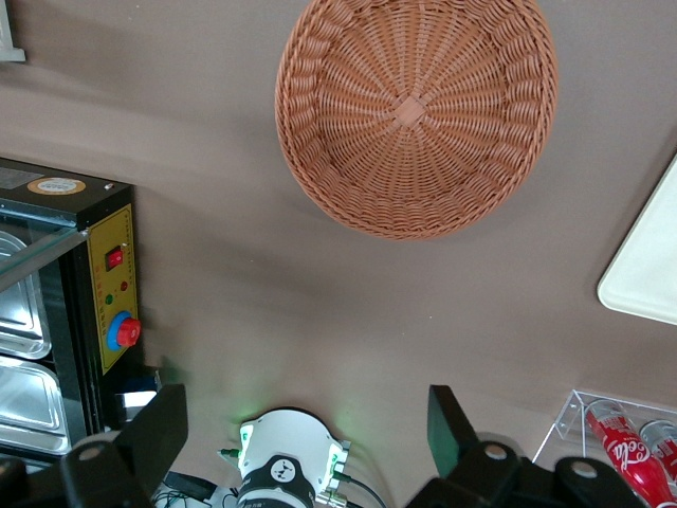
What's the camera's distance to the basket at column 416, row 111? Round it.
It's 18 inches away.
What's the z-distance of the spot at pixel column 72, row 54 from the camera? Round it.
Maybe 19 inches.
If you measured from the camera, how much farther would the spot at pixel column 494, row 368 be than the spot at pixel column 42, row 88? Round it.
Around 5 inches, I think.
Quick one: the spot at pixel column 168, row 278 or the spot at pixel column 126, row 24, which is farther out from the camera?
The spot at pixel column 168, row 278 is further away.
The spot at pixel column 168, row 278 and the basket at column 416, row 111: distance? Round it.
17 inches or so.
